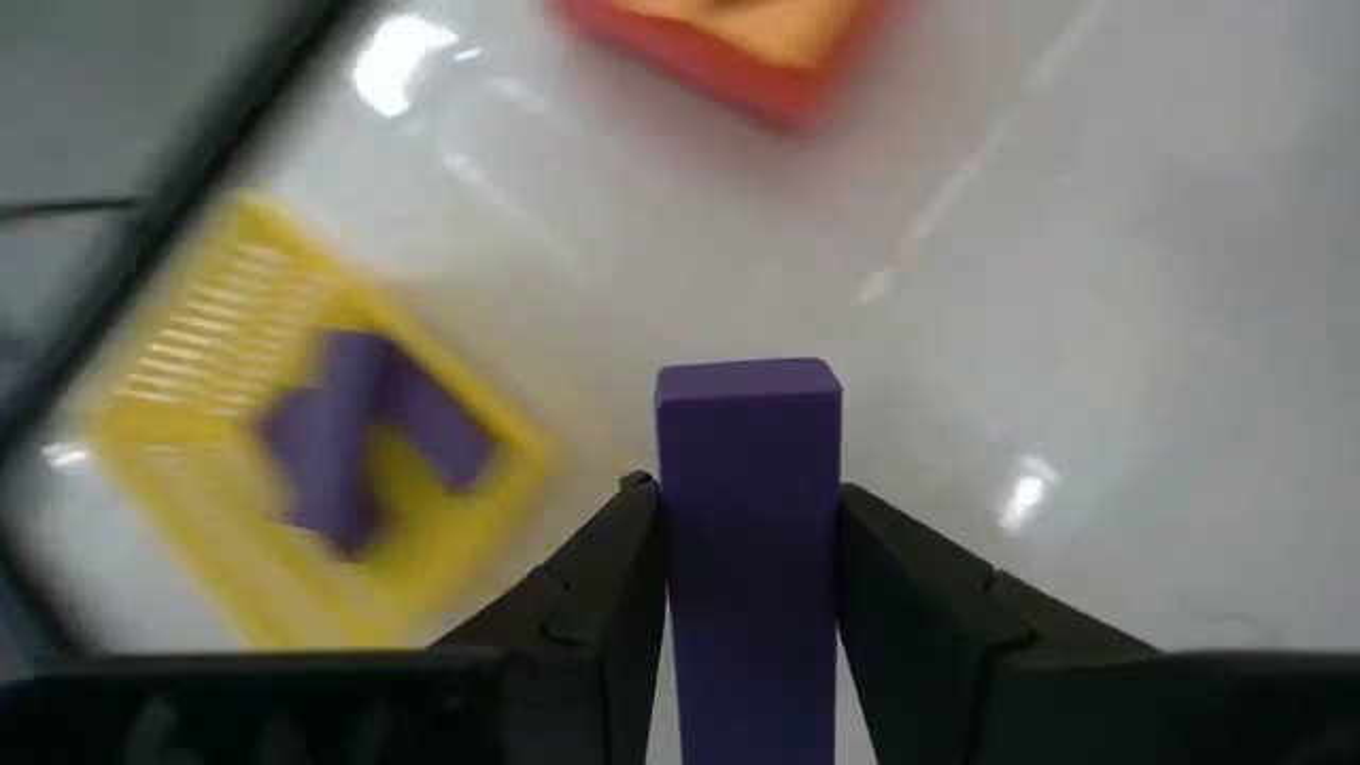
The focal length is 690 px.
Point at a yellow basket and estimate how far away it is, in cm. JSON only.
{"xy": [202, 364], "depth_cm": 28.0}
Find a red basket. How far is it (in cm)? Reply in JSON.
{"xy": [740, 60], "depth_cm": 23.0}
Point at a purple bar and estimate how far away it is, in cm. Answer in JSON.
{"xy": [746, 511], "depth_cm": 9.1}
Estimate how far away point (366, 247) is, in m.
0.30
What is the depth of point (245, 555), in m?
0.25
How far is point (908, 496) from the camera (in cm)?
23.7
